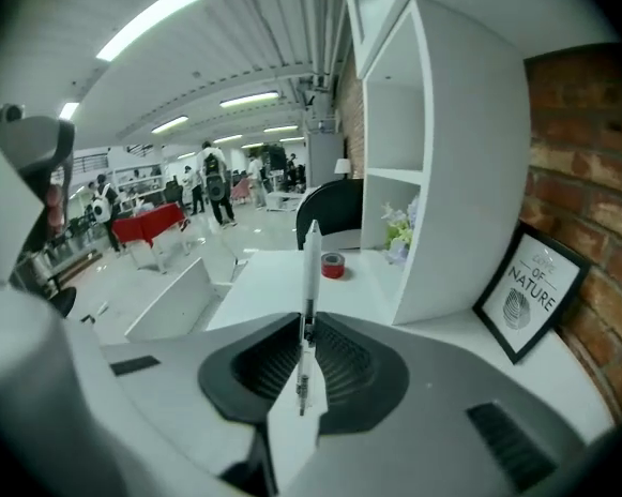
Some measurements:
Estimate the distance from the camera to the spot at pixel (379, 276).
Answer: 15.6 inches
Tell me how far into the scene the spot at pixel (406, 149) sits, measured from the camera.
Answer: 13.6 inches
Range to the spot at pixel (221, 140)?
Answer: 129.5 inches
